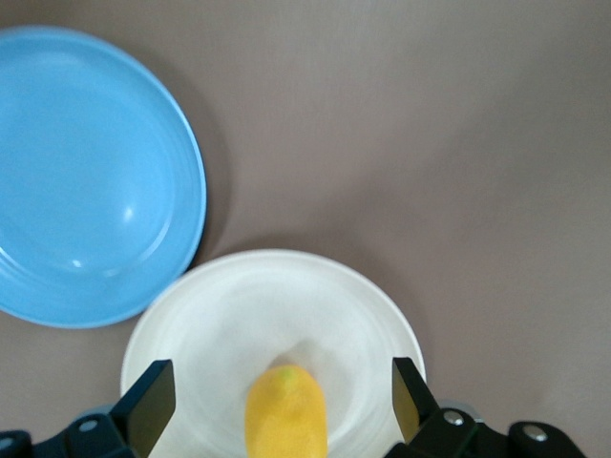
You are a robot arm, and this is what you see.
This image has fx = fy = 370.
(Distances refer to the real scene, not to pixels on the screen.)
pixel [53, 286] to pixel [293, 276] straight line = 0.172 metres
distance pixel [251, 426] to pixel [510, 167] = 0.258 metres
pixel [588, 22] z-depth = 0.256 metres
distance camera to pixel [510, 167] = 0.273 metres
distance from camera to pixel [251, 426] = 0.237 metres
